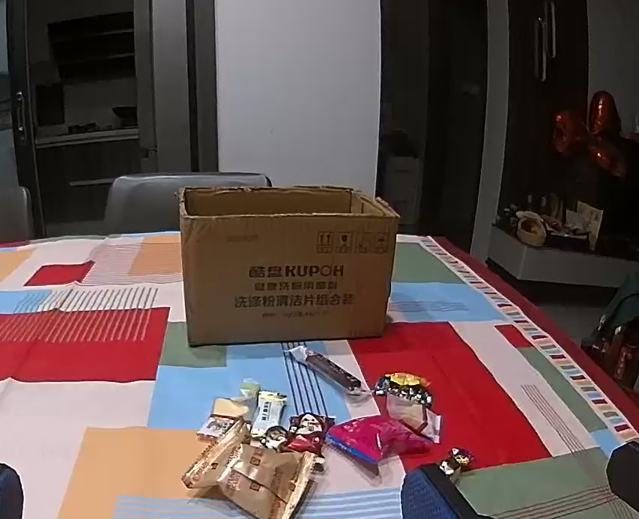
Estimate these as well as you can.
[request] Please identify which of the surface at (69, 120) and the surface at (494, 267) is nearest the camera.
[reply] The surface at (494, 267)
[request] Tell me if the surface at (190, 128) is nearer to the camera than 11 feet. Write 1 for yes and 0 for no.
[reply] 1
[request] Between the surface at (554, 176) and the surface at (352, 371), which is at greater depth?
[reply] The surface at (554, 176)
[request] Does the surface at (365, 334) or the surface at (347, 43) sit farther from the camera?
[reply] The surface at (347, 43)
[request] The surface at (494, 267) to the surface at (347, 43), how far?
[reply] ~6 feet
